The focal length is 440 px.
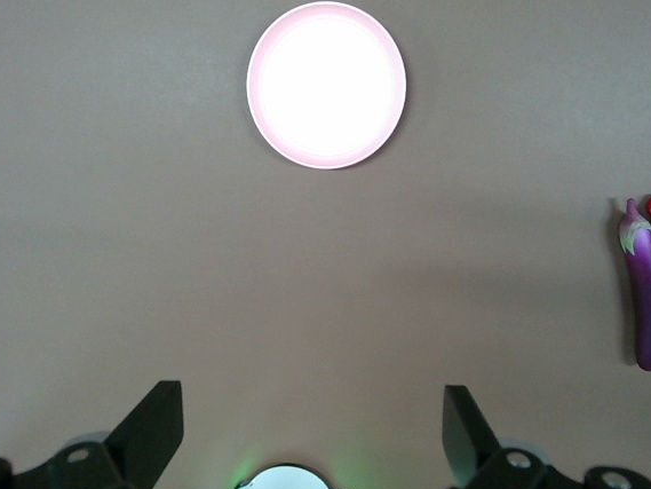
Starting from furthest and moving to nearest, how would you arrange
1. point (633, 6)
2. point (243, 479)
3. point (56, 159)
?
1. point (243, 479)
2. point (56, 159)
3. point (633, 6)

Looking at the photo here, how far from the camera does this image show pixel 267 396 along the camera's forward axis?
69.3 centimetres

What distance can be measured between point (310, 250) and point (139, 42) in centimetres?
35.1

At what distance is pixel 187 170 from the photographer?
61.4 cm

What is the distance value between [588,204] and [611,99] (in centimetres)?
13.6

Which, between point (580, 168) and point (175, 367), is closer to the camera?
point (580, 168)

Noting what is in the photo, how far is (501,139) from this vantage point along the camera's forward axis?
0.570 meters

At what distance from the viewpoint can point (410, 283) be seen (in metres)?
0.629

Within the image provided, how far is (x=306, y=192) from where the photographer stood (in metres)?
0.608

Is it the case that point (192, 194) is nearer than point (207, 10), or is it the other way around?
point (207, 10)

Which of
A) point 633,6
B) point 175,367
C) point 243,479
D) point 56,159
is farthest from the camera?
point 243,479

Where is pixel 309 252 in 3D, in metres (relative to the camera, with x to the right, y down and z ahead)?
(-0.022, 0.011, 0.629)

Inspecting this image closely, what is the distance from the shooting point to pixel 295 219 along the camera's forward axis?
2.031 ft

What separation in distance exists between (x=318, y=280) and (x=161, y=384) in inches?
19.31

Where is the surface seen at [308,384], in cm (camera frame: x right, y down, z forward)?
(-2.6, 21.4, 68.2)

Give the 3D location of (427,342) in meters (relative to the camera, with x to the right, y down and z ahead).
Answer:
(0.150, 0.145, 0.649)

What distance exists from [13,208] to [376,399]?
1.978 feet

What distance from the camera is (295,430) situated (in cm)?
70.5

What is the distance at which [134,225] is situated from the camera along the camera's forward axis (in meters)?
0.640

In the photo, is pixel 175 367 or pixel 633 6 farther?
pixel 175 367

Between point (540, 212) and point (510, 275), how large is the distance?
3.77 inches

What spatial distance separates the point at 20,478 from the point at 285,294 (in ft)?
1.777

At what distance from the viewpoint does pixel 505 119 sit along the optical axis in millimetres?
563
